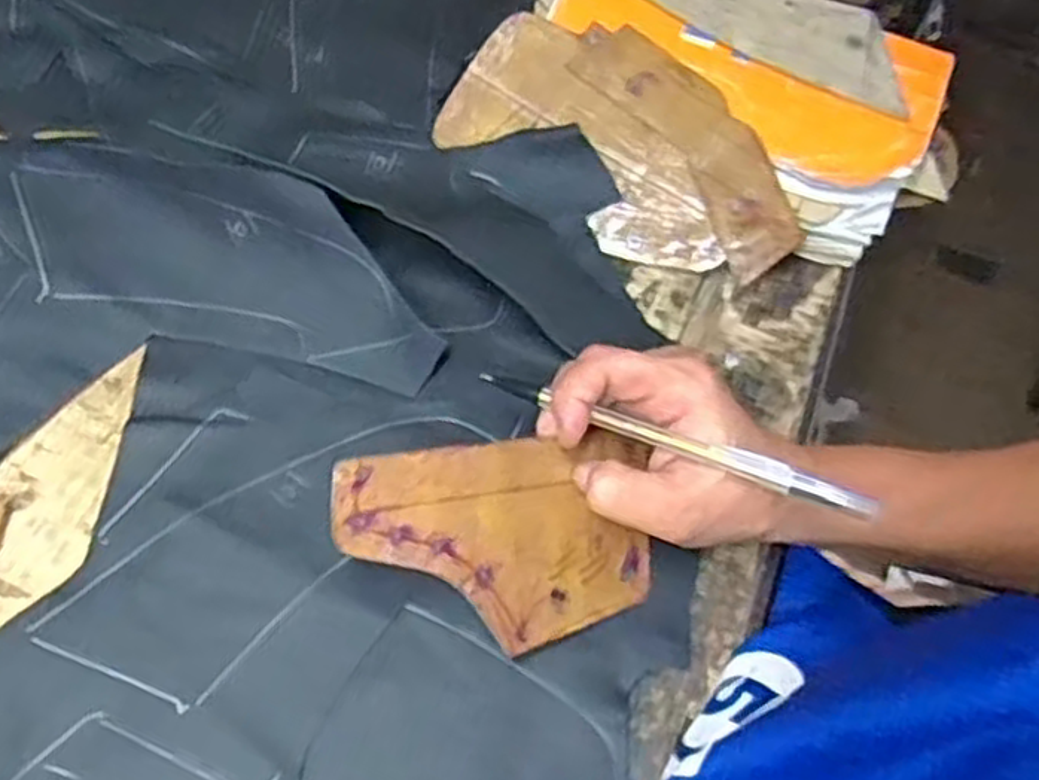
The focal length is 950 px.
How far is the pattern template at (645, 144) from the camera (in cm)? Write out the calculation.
Endpoints: (478, 49), (796, 249)
Real span ~ 19.2 cm
Span in the image = sqrt((796 - 478)**2 + (249 - 49)**2) = 376 px
Depth = focal length * real span / span in the image = 950 * 19.2 / 376 = 48.5 cm
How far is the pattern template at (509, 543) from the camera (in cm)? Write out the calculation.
Endpoints: (332, 539), (650, 541)
Real span ~ 12.4 cm
Span in the image = sqrt((650 - 332)**2 + (541 - 539)**2) = 318 px
Depth = focal length * real span / span in the image = 950 * 12.4 / 318 = 37.0 cm
